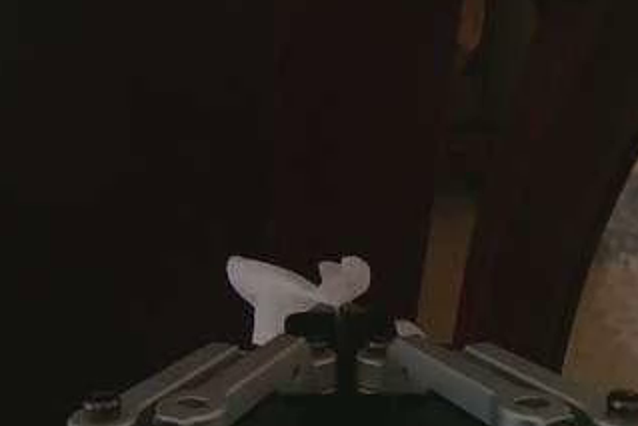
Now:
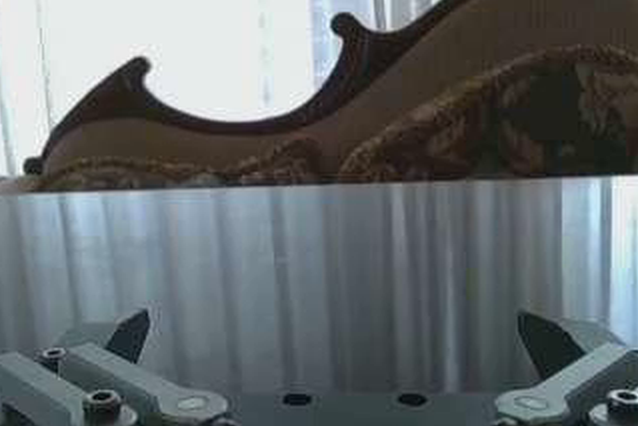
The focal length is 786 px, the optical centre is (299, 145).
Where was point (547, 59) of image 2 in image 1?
out of view
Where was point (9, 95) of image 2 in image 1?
out of view
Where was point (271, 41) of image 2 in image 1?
out of view
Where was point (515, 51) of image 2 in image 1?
out of view
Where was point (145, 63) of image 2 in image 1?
out of view
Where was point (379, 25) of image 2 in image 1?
out of view
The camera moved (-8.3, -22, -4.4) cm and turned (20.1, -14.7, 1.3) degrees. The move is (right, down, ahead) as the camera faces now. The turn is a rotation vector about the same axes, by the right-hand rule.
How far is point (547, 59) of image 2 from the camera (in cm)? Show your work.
In image 1: out of view, so can't triangulate
Depth ≈ 166.1 cm
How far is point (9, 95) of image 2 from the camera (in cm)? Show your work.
In image 1: out of view, so can't triangulate
Depth ≈ 273.8 cm
